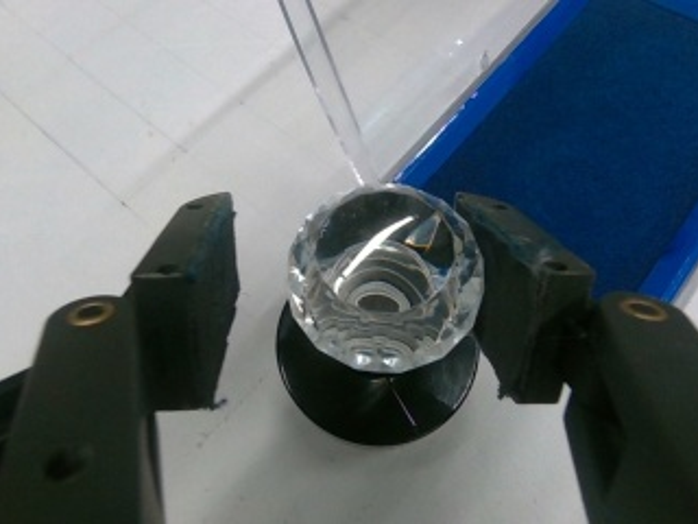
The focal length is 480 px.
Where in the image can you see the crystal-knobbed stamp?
[384,280]

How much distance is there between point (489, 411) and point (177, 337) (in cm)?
9.4

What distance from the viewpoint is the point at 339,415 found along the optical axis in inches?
5.18

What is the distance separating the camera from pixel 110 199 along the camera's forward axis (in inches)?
6.56

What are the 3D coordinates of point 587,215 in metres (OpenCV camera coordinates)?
(0.071, -0.014, 0.145)

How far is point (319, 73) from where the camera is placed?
0.619 ft

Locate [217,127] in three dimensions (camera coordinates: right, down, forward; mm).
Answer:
(-51, -51, 179)

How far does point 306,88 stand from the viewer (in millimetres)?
186

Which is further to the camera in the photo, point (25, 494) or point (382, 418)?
point (382, 418)

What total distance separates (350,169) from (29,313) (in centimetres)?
11.9

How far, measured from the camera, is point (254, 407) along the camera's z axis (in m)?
0.14

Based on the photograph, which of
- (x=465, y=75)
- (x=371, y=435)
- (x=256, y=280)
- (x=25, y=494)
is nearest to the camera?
(x=25, y=494)

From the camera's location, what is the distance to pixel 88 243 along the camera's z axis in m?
0.16

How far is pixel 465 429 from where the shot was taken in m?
0.14

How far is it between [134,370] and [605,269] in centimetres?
12.6

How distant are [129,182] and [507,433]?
0.15m

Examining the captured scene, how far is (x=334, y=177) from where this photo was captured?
0.17 m

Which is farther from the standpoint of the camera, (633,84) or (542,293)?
(633,84)
